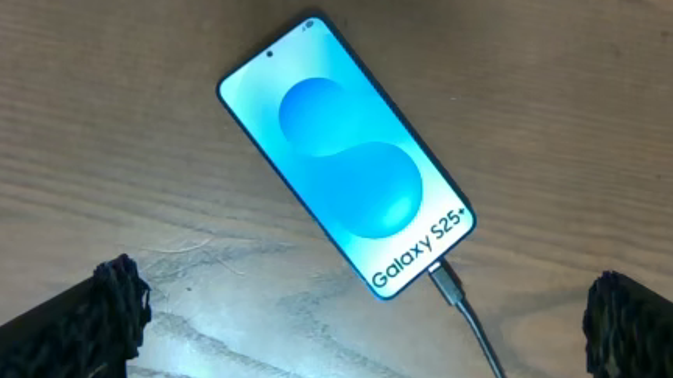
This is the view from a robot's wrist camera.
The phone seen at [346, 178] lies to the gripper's left.
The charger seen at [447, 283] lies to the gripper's right.
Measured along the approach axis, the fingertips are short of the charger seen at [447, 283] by 6 inches.
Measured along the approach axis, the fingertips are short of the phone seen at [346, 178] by 7 inches.
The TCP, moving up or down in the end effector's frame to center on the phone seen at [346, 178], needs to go 3 inches down.
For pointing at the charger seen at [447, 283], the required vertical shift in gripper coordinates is down.
